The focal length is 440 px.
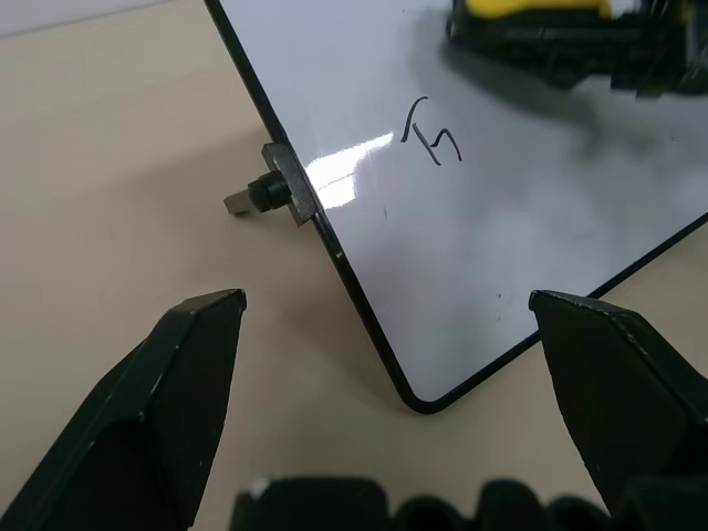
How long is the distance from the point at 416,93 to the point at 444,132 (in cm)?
1.9

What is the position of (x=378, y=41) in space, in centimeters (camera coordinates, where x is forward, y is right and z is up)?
(17.3, 1.0, 9.0)

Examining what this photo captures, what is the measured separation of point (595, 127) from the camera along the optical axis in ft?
0.650

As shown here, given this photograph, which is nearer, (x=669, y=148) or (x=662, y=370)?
(x=662, y=370)

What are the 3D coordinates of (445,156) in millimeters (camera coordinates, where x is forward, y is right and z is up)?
(178, 37, 45)

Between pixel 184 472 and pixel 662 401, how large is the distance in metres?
0.073

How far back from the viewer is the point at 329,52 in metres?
0.165

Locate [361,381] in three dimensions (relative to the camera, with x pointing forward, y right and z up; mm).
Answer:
(170, 3, -44)

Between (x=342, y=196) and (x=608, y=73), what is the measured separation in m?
0.108

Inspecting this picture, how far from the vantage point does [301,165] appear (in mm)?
158

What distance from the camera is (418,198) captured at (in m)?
0.173

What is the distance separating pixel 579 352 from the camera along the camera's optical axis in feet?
0.276

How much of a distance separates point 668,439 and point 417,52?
0.163m

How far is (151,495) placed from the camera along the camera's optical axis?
0.209ft

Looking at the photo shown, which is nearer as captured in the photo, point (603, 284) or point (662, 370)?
point (662, 370)

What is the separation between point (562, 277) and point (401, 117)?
0.323ft

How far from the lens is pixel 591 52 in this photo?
0.153 metres

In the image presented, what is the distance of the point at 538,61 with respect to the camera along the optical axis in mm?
159

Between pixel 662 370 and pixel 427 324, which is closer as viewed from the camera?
pixel 662 370

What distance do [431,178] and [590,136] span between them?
0.083 m

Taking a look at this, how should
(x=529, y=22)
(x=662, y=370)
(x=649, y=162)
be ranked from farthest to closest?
(x=649, y=162) > (x=529, y=22) > (x=662, y=370)

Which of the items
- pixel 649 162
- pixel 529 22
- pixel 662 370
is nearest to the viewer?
pixel 662 370

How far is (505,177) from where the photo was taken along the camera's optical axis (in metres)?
0.185
